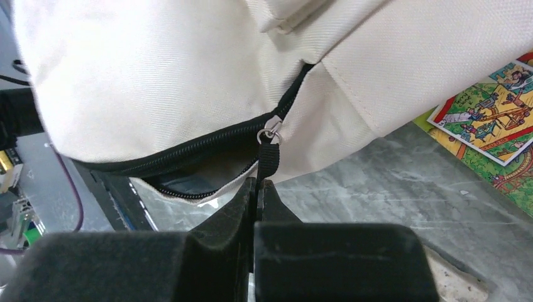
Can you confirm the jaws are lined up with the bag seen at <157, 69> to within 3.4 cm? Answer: no
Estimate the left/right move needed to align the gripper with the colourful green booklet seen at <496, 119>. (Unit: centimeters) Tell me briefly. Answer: Something like 10.5 cm to the right.
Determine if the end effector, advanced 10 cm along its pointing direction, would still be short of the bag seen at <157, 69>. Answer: no
